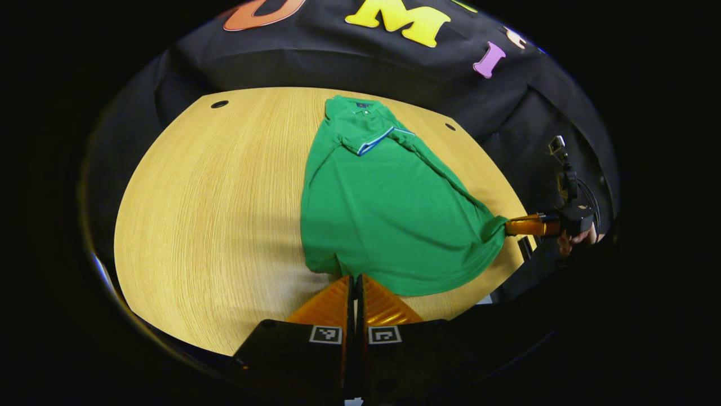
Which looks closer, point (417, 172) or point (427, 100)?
point (417, 172)

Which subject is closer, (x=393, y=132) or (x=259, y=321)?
(x=259, y=321)

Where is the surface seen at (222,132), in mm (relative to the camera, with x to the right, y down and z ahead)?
(-261, -160, 242)

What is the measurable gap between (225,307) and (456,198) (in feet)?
1.305

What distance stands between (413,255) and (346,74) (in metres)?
0.649

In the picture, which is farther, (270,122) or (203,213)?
(270,122)

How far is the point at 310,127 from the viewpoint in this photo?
1.023ft

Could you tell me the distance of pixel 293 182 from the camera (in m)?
0.227

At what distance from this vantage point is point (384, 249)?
20.9 centimetres

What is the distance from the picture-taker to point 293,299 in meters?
0.148

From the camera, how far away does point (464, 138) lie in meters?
0.575

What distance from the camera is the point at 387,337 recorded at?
5.9 centimetres

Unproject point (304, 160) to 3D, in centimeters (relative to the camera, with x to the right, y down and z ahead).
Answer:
(-8.2, -7.8, 25.6)

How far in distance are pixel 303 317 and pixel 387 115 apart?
50.7cm

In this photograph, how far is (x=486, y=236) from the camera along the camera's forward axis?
0.867 ft

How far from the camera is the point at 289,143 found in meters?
0.269

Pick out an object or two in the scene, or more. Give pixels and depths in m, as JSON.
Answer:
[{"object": "green shirt", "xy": [383, 208], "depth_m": 0.244}, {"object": "sleeves", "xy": [377, 137], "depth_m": 0.334}, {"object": "pale wooden worktop", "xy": [214, 225], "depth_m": 0.159}]

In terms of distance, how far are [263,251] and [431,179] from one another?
0.301m
